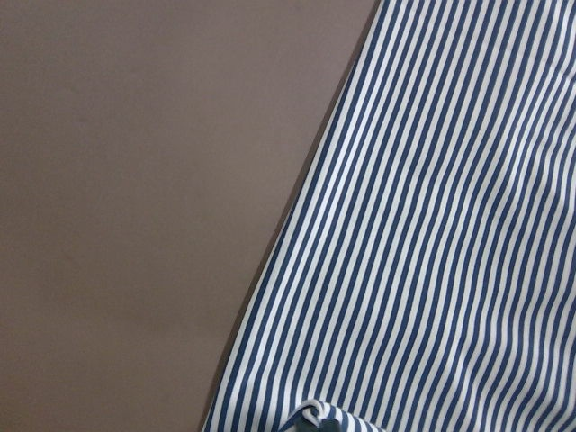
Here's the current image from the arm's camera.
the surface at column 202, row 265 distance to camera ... 208 millimetres
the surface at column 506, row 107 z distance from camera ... 232 millimetres
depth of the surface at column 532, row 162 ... 234 millimetres
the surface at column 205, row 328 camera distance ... 205 millimetres
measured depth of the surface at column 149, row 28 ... 214 millimetres
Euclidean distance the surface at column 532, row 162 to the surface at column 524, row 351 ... 104 millimetres
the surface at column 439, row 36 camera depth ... 233 millimetres
